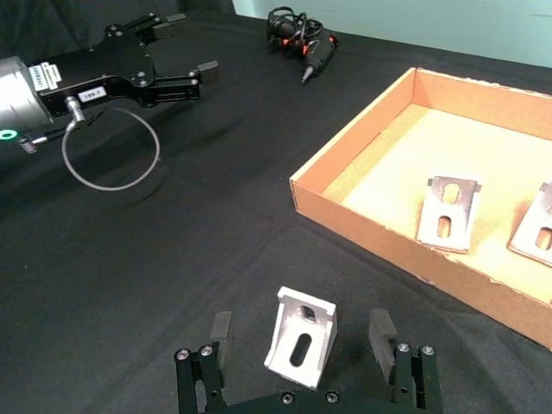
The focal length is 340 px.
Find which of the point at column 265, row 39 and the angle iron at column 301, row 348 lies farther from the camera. The point at column 265, row 39.
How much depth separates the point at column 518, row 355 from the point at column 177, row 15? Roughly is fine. Around 13 centimetres.
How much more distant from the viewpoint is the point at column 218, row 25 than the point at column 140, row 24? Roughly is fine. Around 32 centimetres.
